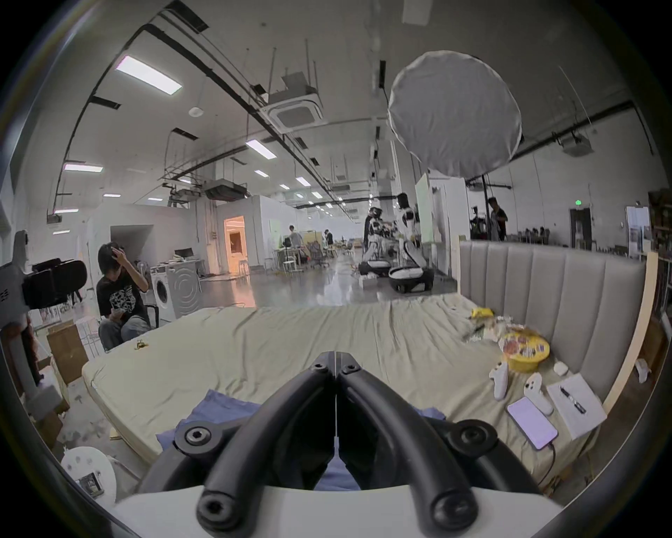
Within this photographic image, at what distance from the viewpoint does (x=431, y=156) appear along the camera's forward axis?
1.103 metres

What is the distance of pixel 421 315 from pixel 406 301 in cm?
23.9

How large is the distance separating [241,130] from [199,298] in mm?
5864

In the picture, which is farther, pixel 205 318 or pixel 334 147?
pixel 334 147

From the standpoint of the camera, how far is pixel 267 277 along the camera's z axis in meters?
5.913

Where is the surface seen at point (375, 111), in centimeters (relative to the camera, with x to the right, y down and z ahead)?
(128.9, -512.9, 508.3)

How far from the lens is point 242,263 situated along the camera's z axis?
22.826 ft

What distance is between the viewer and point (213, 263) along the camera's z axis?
7008 millimetres

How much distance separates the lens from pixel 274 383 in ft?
1.745

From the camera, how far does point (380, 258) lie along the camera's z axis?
4479 millimetres

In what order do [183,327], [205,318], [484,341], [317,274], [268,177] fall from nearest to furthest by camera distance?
1. [484,341]
2. [183,327]
3. [205,318]
4. [317,274]
5. [268,177]

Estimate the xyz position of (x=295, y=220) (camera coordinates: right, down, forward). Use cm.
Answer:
(-163.3, -196.6, 771.6)

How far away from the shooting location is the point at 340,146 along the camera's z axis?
24.465ft

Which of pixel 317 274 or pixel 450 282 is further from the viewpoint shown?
pixel 317 274

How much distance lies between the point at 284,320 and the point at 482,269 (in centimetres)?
110.5

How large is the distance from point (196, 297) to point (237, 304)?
37.23 inches

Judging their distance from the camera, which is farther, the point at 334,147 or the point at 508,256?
the point at 334,147

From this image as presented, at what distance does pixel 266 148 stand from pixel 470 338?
5.346 meters

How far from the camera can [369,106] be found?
15.902ft

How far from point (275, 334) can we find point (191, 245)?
26.905 ft

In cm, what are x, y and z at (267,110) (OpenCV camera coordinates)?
(-117.4, -271.8, 257.2)

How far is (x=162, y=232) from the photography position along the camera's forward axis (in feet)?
17.612

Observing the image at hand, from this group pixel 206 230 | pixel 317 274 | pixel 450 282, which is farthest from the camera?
pixel 206 230
